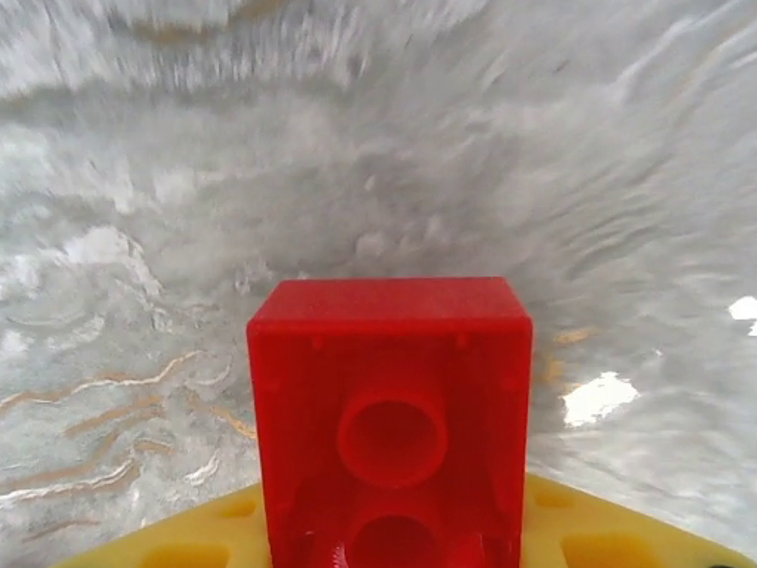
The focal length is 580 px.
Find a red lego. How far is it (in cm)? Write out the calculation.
Location: (391, 380)
Opposite edges: (262, 460), (524, 460)
Size in pixels = 524 - 262 = 262 px
Real size ≈ 3.1 cm
Depth = focal length * real size / size in pixels = 580 * 3.1 / 262 = 6.9 cm
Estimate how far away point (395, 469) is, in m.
0.07
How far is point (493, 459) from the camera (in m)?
0.07
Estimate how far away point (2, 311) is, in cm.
11.2
